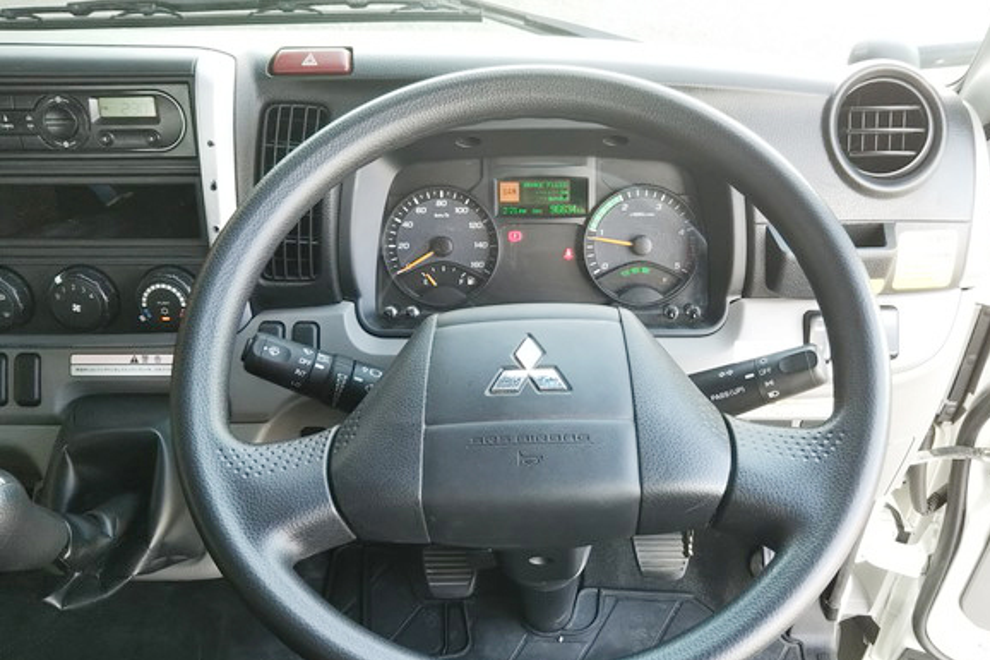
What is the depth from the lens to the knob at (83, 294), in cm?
69.7
